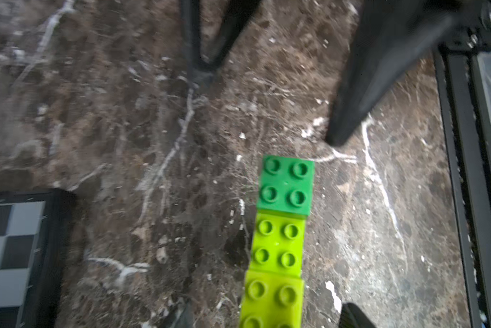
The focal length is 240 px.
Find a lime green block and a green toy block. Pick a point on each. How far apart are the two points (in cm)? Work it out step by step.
Lime green block: pixel (273, 293), depth ≈ 12.5 cm
Green toy block: pixel (287, 174), depth ≈ 14.4 cm
Gap in the image plane ≈ 5.8 cm
Depth gap = 14.4 - 12.5 = 1.9 cm
Distance = √(gap in the image plane² + depth gap²) = √(5.8² + 1.9²) = 6.1 cm
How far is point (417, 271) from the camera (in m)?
0.262
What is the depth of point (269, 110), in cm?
32.3
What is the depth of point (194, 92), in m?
0.333
